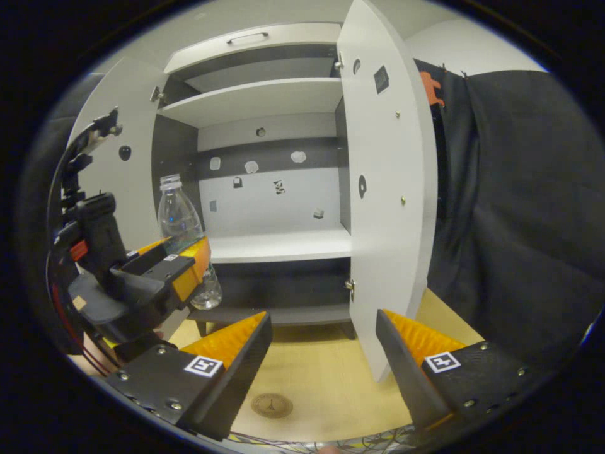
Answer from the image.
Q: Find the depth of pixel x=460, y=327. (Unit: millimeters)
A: Its depth is about 399 mm.
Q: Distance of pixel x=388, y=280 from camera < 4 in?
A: no
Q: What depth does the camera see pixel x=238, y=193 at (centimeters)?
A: Roughly 64.6 cm from the viewpoint.
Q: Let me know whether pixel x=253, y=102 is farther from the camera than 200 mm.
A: yes
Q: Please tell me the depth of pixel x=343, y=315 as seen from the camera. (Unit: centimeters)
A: Roughly 46.3 cm.
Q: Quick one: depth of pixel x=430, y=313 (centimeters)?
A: Approximately 50.6 cm.
